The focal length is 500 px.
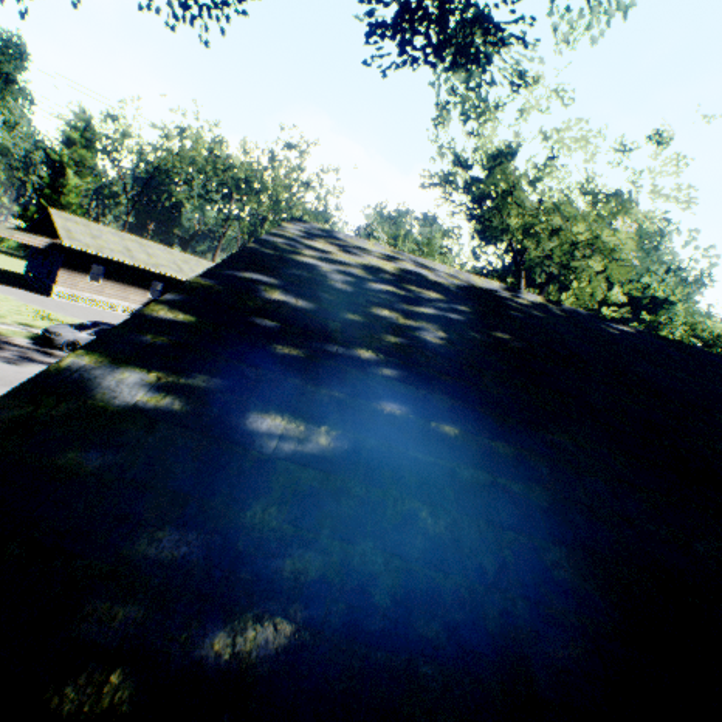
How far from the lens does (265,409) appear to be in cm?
241

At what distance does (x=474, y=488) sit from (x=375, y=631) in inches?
38.6

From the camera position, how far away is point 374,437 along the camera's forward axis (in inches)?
97.5

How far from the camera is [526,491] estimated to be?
245cm

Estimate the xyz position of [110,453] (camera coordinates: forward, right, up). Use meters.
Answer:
(1.85, -0.93, -0.34)

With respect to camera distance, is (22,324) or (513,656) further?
(22,324)

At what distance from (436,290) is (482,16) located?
68.4ft

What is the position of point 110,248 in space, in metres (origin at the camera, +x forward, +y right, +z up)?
(40.83, -20.67, 9.28)

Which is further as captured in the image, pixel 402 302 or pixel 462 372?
pixel 402 302

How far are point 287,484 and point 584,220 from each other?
26.1 meters

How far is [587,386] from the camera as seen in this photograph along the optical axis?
4148 mm

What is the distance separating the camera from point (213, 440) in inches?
82.2

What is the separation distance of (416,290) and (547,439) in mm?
2615

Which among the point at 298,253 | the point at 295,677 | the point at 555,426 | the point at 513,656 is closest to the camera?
the point at 295,677

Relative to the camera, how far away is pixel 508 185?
2537cm

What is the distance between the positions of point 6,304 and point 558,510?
1441 inches

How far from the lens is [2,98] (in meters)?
55.5

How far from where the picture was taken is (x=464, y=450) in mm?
2629

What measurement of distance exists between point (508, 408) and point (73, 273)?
43582mm

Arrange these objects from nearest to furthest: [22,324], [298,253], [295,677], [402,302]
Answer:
[295,677]
[402,302]
[298,253]
[22,324]

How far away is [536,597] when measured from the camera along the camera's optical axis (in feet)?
6.05

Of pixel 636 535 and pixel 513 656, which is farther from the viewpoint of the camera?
pixel 636 535

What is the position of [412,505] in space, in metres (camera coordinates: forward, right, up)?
(2.10, 0.22, -0.61)
